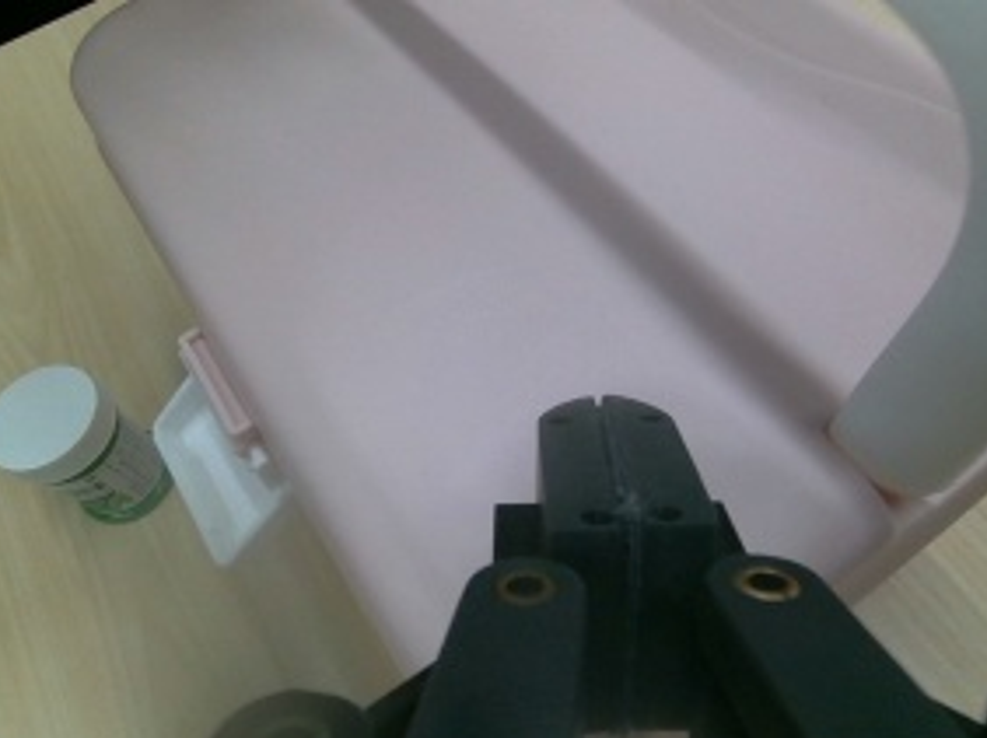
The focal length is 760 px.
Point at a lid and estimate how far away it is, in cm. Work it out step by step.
Location: (50, 417)
Opposite edges: (5, 468), (94, 379)
Size in pixels = √((94 − 5)² + (468 − 379)²) = 126 px
Actual size ≈ 4.0 cm
Depth = focal length × actual size ÷ size in pixels = 760 × 4.0 ÷ 126 = 24.1 cm
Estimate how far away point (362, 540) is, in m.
0.099
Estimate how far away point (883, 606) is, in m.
0.249
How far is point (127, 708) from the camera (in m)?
0.261
